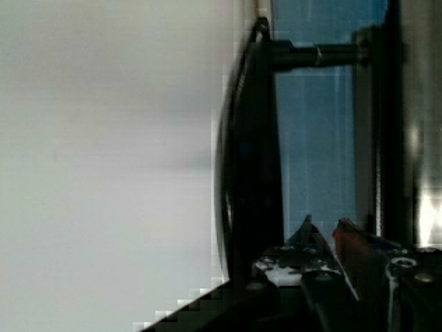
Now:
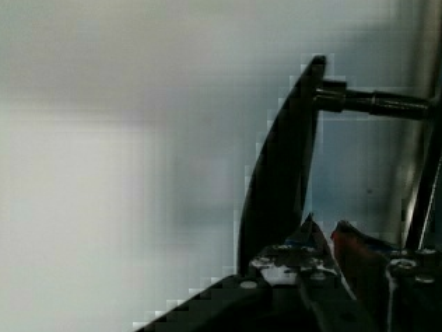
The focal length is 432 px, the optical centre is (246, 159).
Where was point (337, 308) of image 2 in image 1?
on the gripper
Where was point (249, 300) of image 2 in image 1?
on the gripper
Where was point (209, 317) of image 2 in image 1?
on the gripper
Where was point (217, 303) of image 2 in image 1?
on the gripper
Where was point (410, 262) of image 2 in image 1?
on the gripper
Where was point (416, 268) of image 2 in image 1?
on the gripper
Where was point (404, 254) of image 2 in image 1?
on the gripper
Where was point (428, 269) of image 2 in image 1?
on the gripper
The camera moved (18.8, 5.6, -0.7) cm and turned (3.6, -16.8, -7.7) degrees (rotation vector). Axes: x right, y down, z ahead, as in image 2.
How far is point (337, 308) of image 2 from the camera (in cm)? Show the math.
Same point in image 1: it moves with the camera, so can't triangulate
Estimated depth ~ 8.5 cm
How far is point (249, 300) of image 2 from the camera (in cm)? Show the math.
Same point in image 1: it moves with the camera, so can't triangulate
Estimated depth ~ 10.5 cm
